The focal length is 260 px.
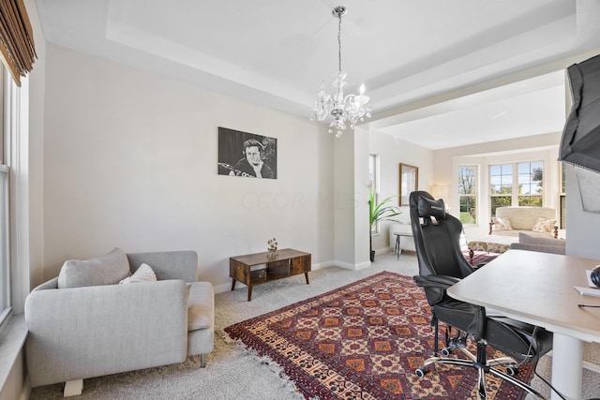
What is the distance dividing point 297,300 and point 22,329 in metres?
2.28

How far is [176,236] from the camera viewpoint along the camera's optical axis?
3008 mm

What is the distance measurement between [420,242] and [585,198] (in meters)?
1.67

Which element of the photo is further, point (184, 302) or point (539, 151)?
point (539, 151)

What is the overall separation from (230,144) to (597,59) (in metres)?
3.18

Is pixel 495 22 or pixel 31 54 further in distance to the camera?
pixel 495 22

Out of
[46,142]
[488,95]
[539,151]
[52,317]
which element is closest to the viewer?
[52,317]

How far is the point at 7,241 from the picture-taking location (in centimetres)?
173

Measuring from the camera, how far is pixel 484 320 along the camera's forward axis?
4.58 feet

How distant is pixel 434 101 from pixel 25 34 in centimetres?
377

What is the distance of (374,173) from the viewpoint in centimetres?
574

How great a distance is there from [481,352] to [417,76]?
3.03 m

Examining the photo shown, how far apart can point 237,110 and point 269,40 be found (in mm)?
1128

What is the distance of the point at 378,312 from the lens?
2.74m

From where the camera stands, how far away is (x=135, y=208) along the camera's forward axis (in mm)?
2740

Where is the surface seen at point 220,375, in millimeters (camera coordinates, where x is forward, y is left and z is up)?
(1795, 542, -1200)

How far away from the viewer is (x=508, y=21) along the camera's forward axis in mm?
2293

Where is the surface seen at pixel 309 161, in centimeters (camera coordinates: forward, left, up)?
(442, -17, 65)

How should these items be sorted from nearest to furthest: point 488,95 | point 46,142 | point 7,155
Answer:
point 7,155 < point 46,142 < point 488,95

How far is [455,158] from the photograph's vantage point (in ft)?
24.0

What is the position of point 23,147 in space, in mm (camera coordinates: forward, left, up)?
(1818, 1915, 364)

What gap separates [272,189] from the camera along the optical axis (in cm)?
389

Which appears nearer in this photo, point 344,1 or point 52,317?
point 52,317
